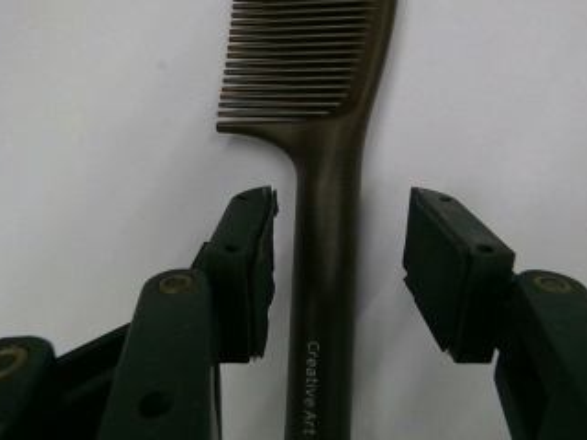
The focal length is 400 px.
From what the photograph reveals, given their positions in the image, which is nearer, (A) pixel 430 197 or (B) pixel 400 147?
(A) pixel 430 197

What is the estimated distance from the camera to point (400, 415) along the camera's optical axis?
0.392ft

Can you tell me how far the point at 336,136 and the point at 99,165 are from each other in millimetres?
78

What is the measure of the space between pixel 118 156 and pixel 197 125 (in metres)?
0.028

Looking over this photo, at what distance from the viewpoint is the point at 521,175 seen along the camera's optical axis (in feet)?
0.379

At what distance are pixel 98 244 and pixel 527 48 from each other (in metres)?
0.147

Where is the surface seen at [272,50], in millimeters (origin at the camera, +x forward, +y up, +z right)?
(121, 51, -6)

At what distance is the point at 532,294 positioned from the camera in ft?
0.215

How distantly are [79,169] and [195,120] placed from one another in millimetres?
42

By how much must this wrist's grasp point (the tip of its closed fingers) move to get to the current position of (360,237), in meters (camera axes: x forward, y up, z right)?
(0.010, -0.003, 0.005)

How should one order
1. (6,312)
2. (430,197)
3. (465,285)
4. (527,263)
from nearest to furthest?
(465,285), (430,197), (527,263), (6,312)

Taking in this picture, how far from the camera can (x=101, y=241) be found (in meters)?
0.132

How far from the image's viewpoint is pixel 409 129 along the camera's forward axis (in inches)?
4.71

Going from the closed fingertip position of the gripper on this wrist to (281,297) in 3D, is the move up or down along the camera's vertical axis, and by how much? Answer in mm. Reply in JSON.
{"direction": "down", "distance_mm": 22}

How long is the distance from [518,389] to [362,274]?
60 millimetres

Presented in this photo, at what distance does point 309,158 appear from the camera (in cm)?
10.3

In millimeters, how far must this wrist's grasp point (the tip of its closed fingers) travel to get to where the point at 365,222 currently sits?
12

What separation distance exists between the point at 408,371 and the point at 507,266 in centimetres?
6.1

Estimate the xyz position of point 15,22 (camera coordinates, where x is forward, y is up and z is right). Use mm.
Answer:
(136, 65, -92)

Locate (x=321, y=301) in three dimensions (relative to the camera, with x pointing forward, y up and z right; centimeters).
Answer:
(9.7, -2.0, 0.7)

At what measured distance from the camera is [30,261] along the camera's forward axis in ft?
0.441

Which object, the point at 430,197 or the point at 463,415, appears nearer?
the point at 430,197

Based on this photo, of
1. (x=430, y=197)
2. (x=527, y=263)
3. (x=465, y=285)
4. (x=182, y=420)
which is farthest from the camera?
(x=527, y=263)

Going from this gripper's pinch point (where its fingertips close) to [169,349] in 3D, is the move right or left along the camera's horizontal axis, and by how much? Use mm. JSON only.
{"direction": "left", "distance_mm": 33}

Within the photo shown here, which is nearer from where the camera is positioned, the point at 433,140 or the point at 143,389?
the point at 143,389

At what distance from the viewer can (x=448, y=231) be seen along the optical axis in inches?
3.13

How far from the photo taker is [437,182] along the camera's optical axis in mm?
118
